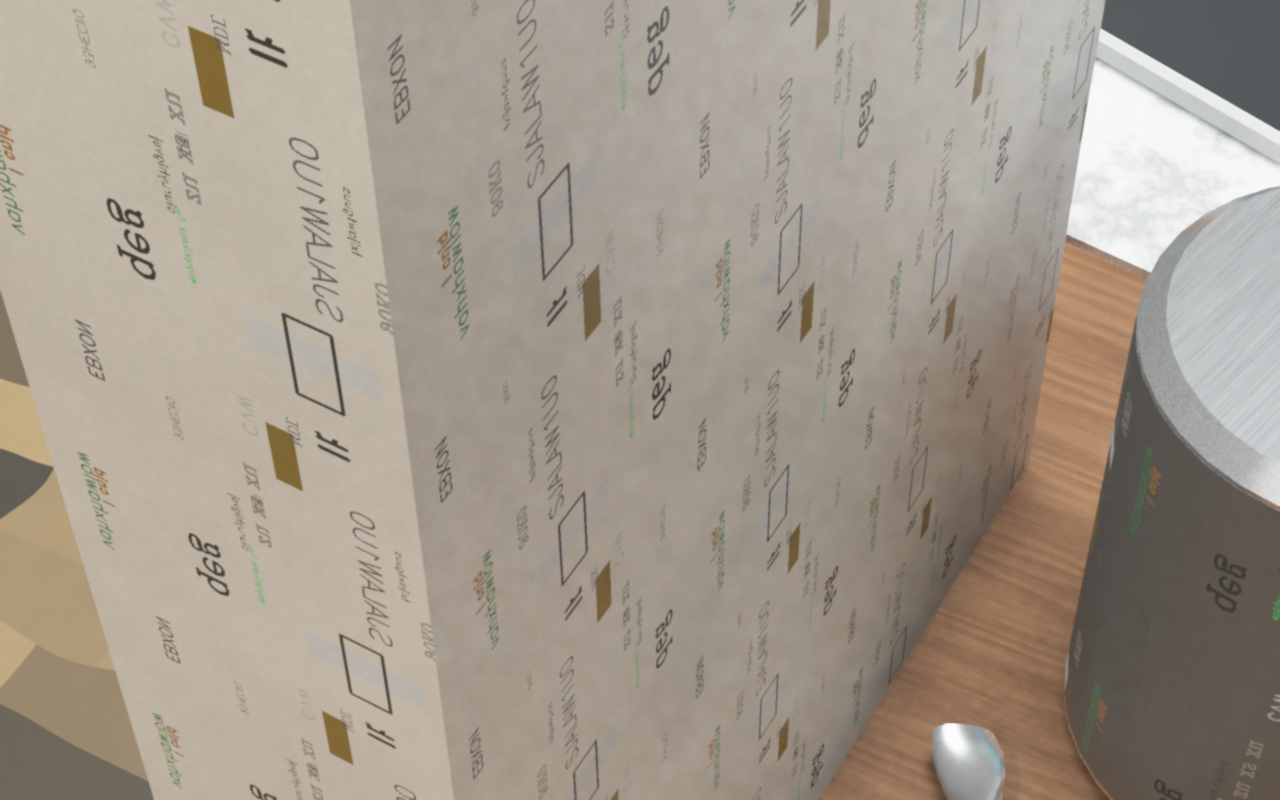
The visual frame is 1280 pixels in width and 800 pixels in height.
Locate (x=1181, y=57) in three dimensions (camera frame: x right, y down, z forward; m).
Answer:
(0.123, -0.078, 0.587)

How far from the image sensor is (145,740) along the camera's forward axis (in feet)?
1.116

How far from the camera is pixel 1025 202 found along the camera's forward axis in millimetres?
436

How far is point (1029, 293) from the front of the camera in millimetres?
465

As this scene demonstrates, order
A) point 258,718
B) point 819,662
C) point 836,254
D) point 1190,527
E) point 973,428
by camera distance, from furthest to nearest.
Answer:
point 973,428, point 819,662, point 1190,527, point 836,254, point 258,718

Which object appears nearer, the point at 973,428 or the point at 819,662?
the point at 819,662

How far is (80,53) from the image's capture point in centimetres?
23.4

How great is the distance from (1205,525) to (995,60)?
0.262 ft

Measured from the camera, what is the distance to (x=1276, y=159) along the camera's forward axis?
1.885ft

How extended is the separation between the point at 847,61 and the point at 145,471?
10.3cm

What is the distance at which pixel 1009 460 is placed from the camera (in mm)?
507

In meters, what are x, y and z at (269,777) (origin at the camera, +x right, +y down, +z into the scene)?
(-0.047, 0.048, 0.327)

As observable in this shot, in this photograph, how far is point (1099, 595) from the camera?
446mm

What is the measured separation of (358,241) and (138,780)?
109.1 centimetres

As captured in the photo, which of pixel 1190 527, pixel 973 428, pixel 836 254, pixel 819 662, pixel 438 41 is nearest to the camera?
pixel 438 41

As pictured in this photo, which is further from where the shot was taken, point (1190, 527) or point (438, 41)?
point (1190, 527)

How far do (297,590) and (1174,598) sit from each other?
18.2 centimetres

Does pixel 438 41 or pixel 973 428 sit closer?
pixel 438 41

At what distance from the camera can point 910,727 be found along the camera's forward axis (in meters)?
0.486

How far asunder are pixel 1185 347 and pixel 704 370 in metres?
0.110

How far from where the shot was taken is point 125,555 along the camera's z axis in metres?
0.304

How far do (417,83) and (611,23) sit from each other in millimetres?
37

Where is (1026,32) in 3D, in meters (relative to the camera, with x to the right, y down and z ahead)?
(0.059, -0.056, 0.394)
